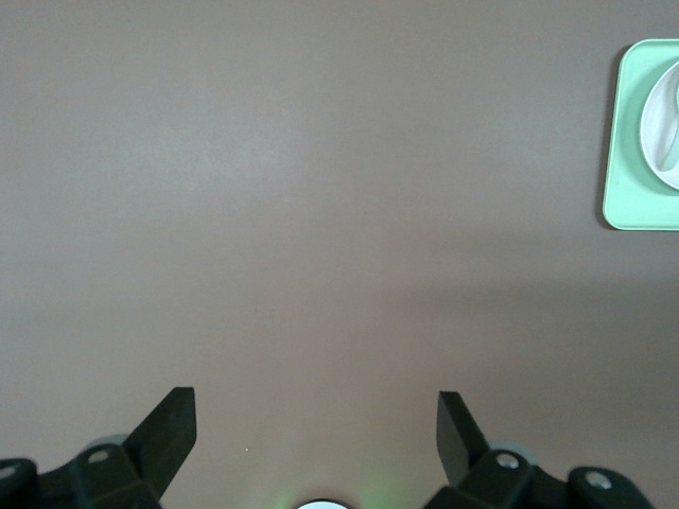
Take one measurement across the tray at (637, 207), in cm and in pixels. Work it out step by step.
Physical span ≈ 26.6 cm
Opposite edges: (640, 41), (640, 229)
Span in pixels = 229 - 41 = 188 px
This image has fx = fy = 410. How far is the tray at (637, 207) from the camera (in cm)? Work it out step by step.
Distance from the camera = focal length × physical span / span in pixels = 410 × 26.6 / 188 = 58.0 cm
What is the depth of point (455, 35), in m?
0.585
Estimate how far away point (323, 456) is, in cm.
69.1
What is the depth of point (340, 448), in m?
0.688
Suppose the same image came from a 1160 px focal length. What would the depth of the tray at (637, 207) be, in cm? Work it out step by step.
Distance from the camera = focal length × physical span / span in pixels = 1160 × 26.6 / 188 = 164.1 cm
